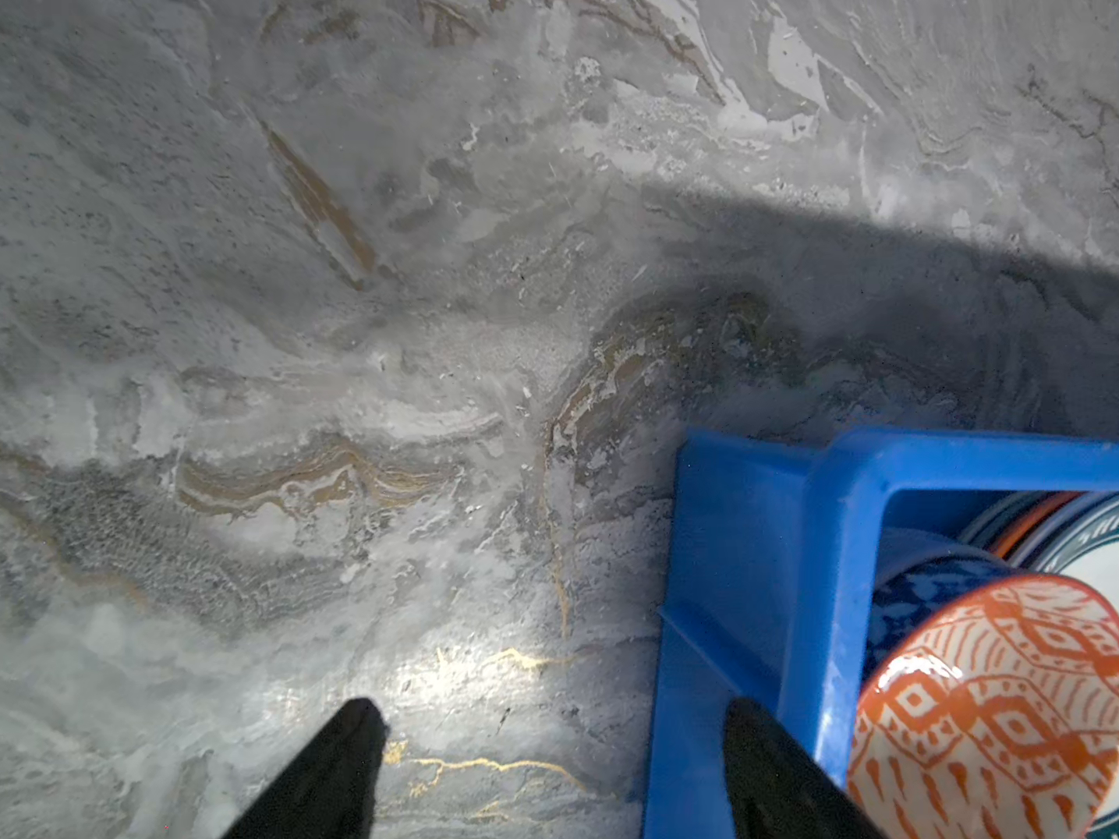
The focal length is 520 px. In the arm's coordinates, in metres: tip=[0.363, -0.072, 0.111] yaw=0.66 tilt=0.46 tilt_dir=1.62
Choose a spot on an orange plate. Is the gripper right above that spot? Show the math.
Orange plate: pixel (1032, 522)
Going straight down, the gripper lands at: (472, 551)
Error right in the image ≈ 0.220 m
Error up in the image ≈ 0.006 m
Image right, in the arm's axes = (cos(yaw), sin(yaw)) = (cos(0.66), sin(0.66)) = (0.790, 0.613)
Image up, in the arm's axes = (-sin(yaw), cos(yaw)) = (-0.613, 0.790)
Move = error right × image right + error up × image up = 0.220 × (0.790, 0.613) + 0.006 × (-0.613, 0.790) = (0.170, 0.140) m
New position = tip + move = (0.363, -0.072) + (0.170, 0.140) = (0.533, 0.068) m
Length of the move = √(0.170² + 0.140²) = 0.220 m
Lined up (within 0.02 m)? 0.220 ≥ 0.02, so no
